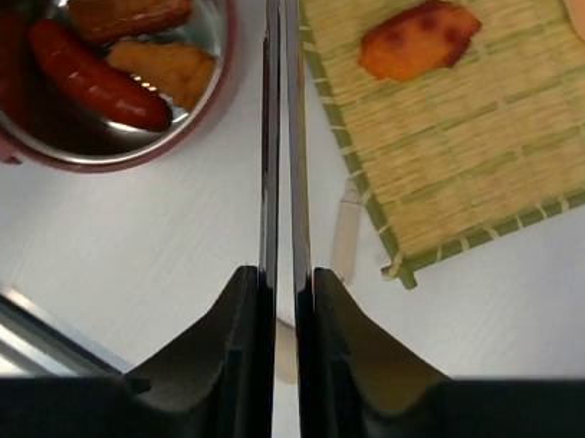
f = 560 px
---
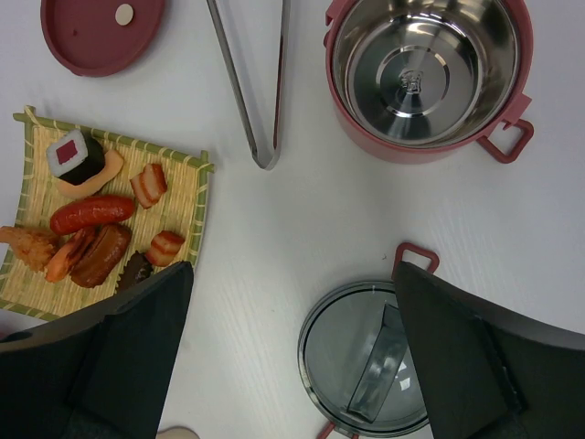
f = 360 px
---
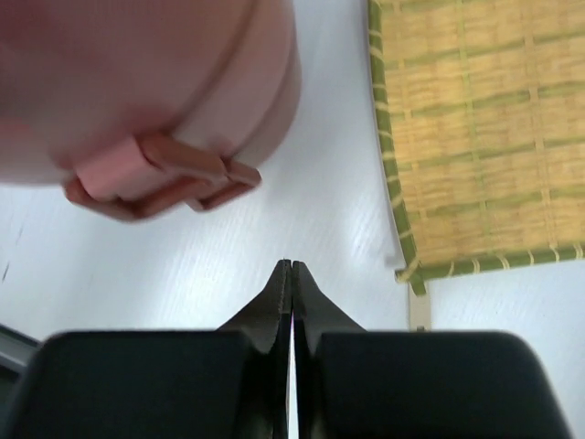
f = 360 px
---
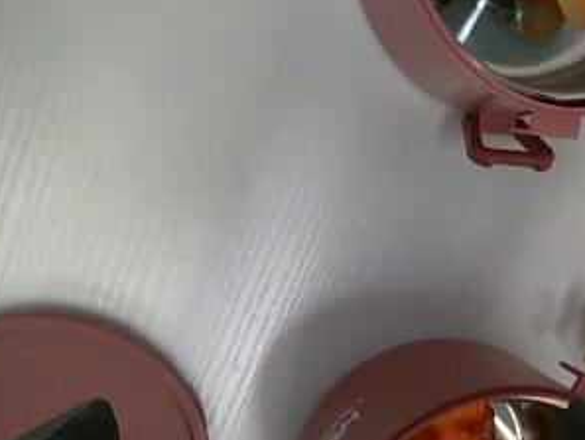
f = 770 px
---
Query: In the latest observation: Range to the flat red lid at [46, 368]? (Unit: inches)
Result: Approx. 13 inches
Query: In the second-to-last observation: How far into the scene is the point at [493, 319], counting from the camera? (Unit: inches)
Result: Approx. 10 inches
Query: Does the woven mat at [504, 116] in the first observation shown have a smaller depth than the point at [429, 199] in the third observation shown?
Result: No
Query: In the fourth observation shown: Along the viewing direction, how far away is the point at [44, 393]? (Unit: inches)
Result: Approx. 13 inches
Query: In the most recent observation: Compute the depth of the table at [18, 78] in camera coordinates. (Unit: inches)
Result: Approx. 13 inches
